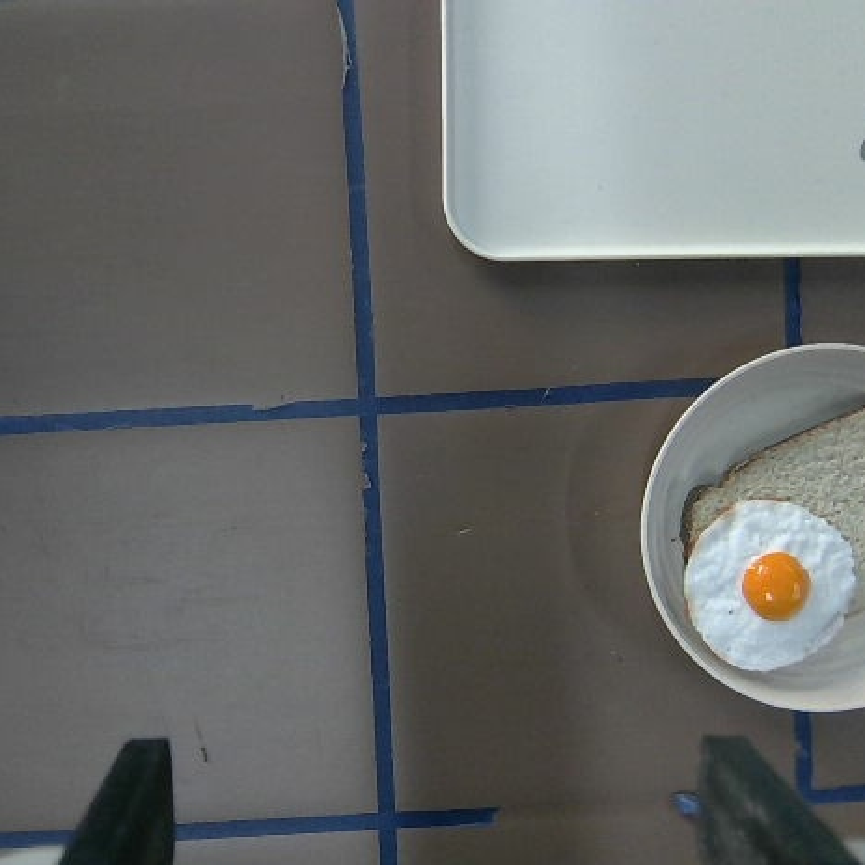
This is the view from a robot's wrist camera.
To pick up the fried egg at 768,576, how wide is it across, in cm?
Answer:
My estimate is 8.9 cm.
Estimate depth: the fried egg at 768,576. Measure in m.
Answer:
Roughly 0.458 m.
